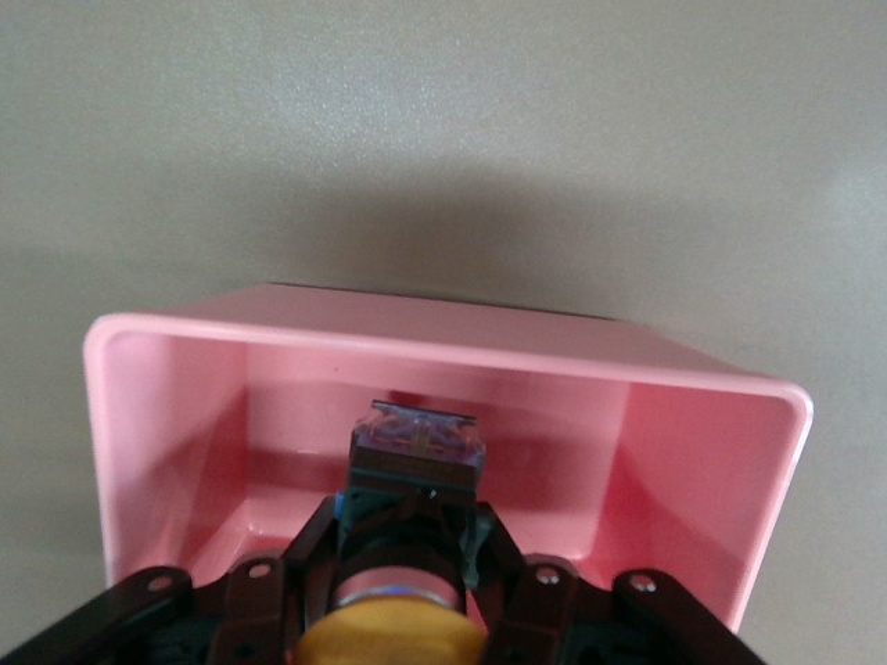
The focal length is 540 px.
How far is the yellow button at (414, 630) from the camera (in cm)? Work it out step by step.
True size ≈ 2.9 cm
Endpoints: (309, 630), (481, 630)
Size in pixels = 481 - 309 = 172 px
Depth = focal length · true size / size in pixels = 540 · 2.9 / 172 = 9.1 cm
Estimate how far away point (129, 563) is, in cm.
11.5
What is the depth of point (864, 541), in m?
0.206
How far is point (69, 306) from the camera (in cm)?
16.8
